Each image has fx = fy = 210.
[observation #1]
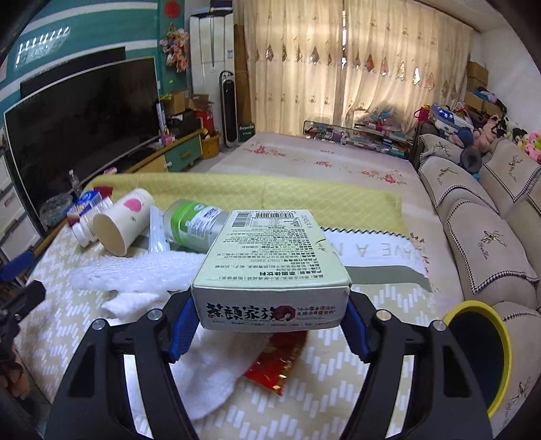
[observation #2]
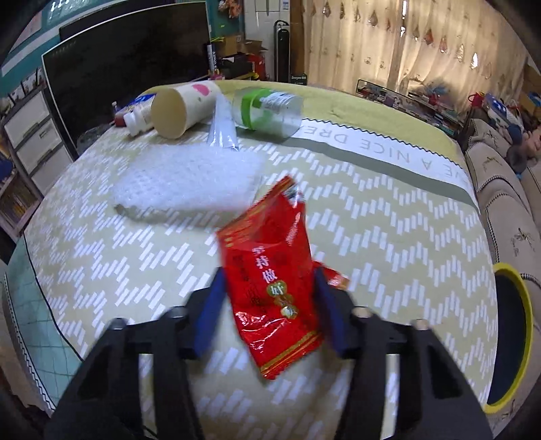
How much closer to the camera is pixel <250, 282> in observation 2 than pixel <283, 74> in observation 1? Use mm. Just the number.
1990
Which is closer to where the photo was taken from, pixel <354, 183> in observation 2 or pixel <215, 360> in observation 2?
pixel <215, 360> in observation 2
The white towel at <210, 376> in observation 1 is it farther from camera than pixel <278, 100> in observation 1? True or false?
false
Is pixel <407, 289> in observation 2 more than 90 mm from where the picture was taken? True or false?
true
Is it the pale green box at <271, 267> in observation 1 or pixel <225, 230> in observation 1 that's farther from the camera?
pixel <225, 230> in observation 1
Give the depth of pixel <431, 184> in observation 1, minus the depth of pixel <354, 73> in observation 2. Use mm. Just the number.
-681
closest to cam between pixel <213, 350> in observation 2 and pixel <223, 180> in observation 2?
pixel <213, 350> in observation 2
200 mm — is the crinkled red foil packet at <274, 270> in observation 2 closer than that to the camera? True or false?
true
